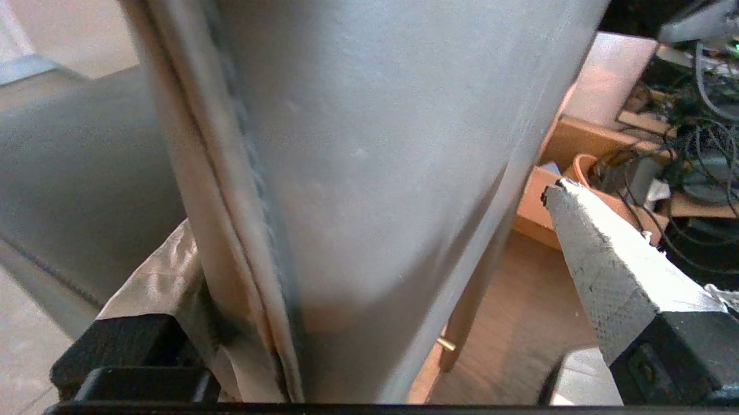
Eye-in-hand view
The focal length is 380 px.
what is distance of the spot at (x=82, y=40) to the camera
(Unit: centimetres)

114.4 cm from the camera.

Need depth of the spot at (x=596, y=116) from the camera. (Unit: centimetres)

98.3 cm from the camera.

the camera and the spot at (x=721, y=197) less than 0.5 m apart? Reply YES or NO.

NO

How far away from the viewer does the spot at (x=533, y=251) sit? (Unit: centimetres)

The depth is 108.2 cm.

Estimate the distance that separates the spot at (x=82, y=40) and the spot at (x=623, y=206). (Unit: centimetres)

~155.9 cm

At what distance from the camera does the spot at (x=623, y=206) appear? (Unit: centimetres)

Somewhere near 79.3 cm.

